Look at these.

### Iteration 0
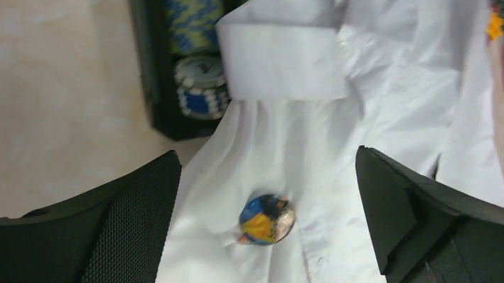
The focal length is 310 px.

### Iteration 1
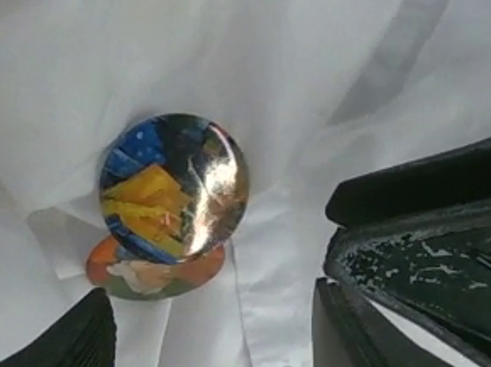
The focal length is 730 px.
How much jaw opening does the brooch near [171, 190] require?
I'd estimate 42 millimeters.
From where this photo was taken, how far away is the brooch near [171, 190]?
Estimated at 208 millimeters.
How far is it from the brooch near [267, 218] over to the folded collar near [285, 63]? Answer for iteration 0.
Roughly 119 millimeters in a straight line.
